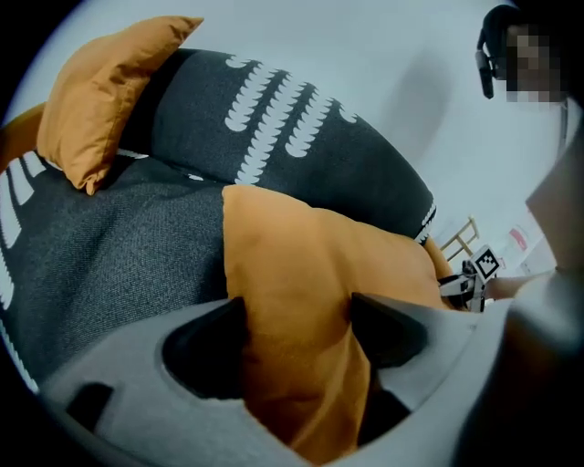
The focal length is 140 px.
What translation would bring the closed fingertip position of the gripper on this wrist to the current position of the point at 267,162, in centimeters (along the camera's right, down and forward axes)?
(-6.6, -19.7, 15.9)

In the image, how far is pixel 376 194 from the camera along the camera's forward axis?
0.329 metres

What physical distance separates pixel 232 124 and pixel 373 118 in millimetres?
345

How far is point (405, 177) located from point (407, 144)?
0.106 metres

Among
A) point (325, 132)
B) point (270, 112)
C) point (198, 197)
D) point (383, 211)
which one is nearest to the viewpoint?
point (198, 197)

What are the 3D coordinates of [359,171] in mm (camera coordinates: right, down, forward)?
(151, -143, 296)

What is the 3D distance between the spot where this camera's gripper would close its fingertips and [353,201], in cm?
29.2

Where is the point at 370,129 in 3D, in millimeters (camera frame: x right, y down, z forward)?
(183, -246, 265)

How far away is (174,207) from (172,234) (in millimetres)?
48

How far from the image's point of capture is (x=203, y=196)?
202 millimetres

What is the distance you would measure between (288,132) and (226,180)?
0.543ft

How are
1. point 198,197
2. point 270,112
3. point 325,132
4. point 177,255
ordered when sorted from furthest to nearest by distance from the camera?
point 325,132 → point 270,112 → point 198,197 → point 177,255

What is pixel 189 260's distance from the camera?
0.138 meters

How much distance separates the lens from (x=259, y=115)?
0.715ft

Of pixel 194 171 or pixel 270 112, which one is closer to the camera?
pixel 270 112

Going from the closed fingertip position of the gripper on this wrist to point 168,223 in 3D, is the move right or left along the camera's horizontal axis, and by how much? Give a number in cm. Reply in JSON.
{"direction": "left", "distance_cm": 17.6}

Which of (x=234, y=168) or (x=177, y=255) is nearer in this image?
(x=177, y=255)

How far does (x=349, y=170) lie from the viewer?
0.960ft

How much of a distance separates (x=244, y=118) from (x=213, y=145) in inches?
3.34

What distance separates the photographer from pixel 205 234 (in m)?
0.169

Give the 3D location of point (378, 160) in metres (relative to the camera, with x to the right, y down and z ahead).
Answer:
(0.205, -0.177, 0.290)

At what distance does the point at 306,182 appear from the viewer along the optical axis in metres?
0.298

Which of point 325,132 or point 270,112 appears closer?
point 270,112

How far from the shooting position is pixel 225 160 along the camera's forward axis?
0.835 feet

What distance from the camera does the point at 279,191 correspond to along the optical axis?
11.86 inches
